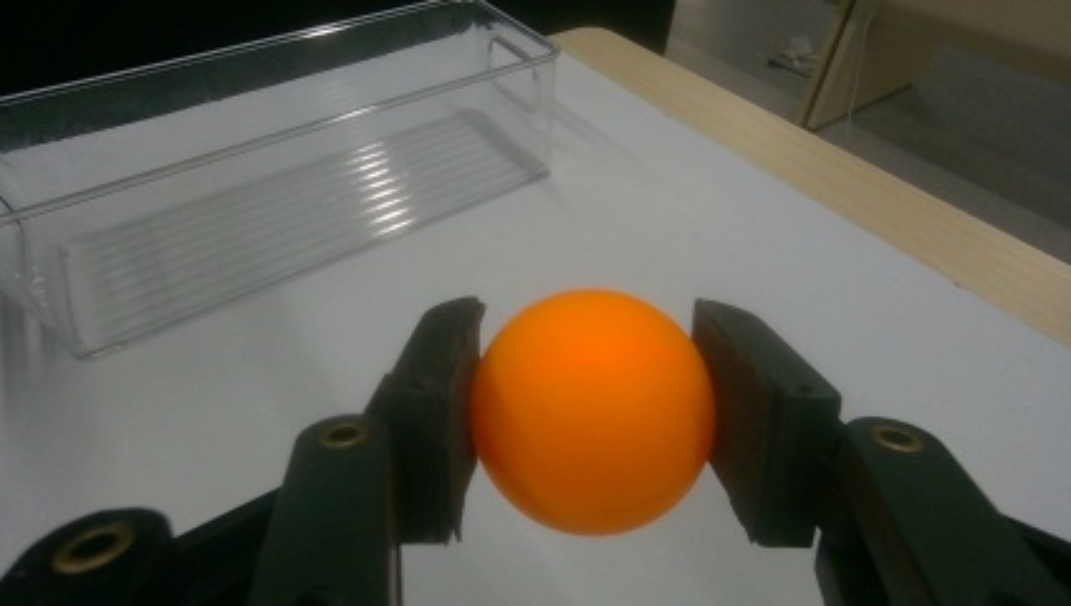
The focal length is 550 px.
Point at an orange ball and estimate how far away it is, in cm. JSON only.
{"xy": [592, 392], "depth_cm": 7.0}
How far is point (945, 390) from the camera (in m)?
0.23
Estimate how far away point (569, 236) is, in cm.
29.2
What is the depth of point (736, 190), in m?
0.32
